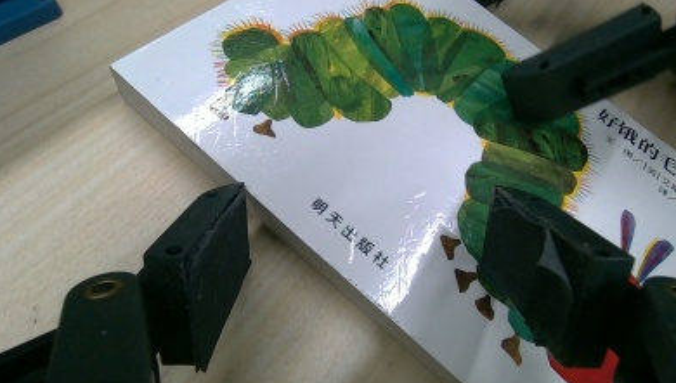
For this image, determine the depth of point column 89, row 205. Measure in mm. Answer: 103
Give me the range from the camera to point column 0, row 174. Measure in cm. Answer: 10.1
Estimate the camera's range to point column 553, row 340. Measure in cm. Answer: 6.8
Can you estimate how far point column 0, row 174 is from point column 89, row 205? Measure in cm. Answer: 2.5
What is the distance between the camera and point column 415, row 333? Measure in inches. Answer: 3.7
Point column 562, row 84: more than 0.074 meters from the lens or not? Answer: yes
